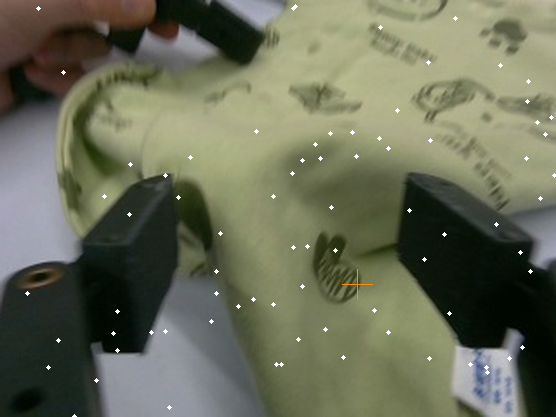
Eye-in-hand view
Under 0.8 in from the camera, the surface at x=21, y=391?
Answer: No.
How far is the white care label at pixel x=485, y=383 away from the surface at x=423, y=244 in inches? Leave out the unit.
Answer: 3.1
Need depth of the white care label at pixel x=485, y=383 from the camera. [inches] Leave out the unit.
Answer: 5.3
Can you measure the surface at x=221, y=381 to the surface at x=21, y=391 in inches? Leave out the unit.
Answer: 4.0
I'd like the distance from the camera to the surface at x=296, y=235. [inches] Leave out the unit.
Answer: 4.8
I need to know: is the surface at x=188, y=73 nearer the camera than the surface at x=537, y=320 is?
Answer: No.
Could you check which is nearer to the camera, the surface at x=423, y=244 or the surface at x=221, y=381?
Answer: surface at x=423, y=244
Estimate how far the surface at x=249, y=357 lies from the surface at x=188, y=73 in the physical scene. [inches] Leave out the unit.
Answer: 7.1
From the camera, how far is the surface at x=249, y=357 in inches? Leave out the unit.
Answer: 4.6
